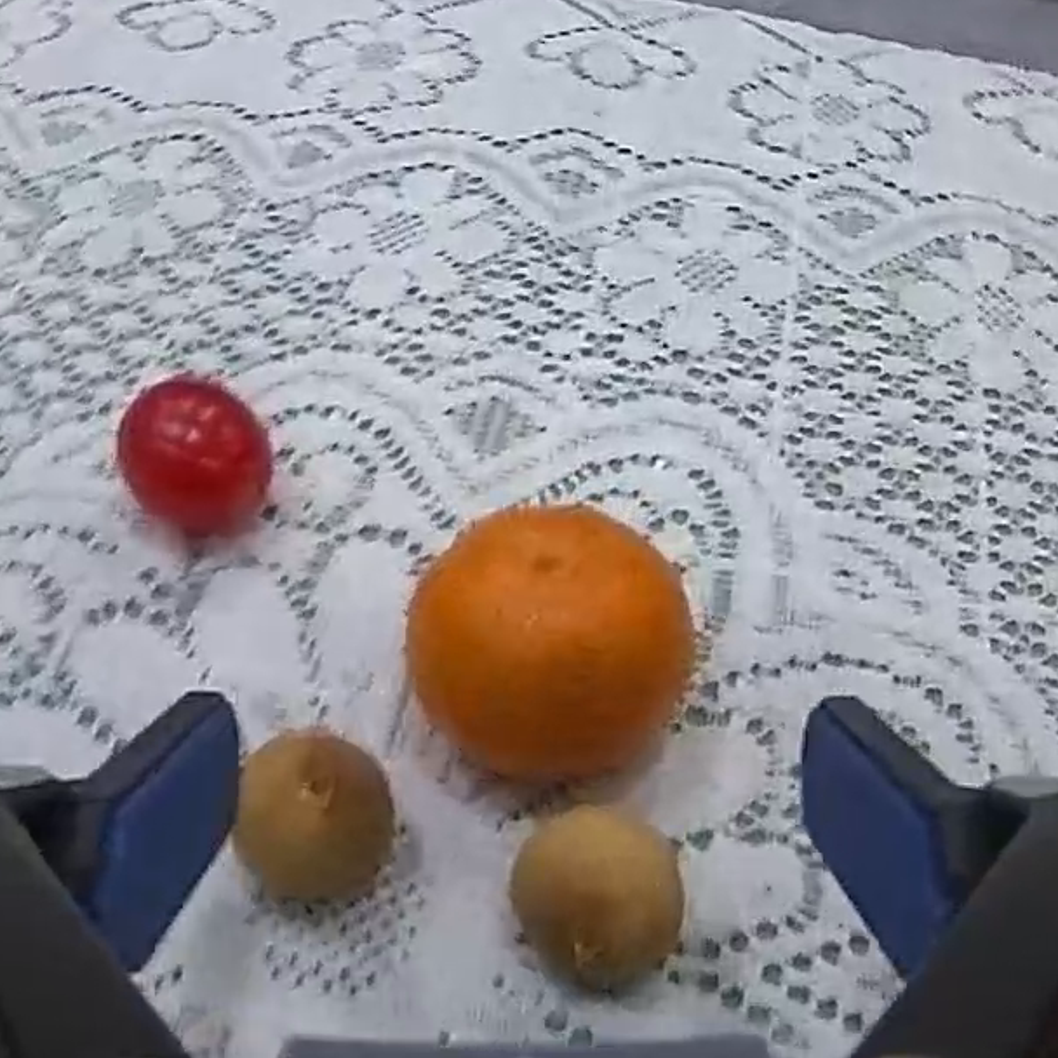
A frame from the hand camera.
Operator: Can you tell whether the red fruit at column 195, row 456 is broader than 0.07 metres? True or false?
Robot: False
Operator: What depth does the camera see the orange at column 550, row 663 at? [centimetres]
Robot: It's about 20.1 centimetres away.
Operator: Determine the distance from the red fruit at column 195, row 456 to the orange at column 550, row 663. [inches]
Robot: It comes to 3.4 inches.
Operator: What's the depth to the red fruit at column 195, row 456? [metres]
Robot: 0.247 metres, roughly.
